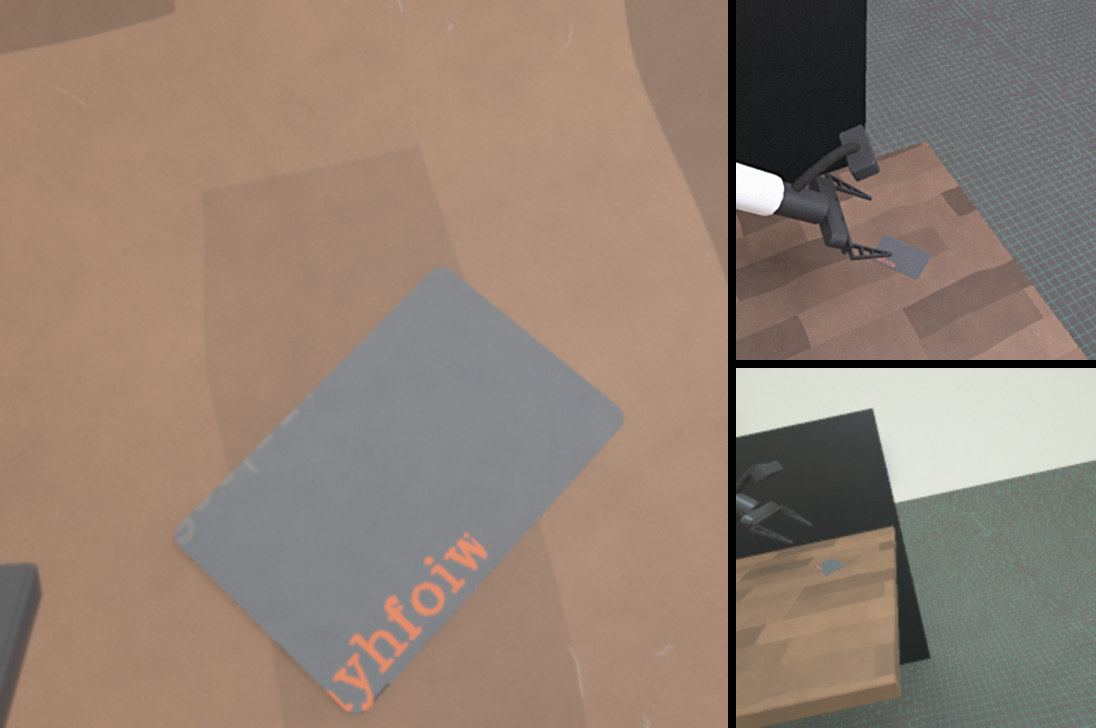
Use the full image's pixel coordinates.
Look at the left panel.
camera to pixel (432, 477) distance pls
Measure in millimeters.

About 241 mm

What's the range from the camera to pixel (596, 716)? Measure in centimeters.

About 22.5 cm

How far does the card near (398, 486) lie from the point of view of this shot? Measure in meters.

About 0.241 m

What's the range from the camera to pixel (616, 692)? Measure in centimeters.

About 22.7 cm

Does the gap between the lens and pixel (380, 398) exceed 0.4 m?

Nope

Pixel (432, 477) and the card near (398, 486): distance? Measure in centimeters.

About 0.8 cm

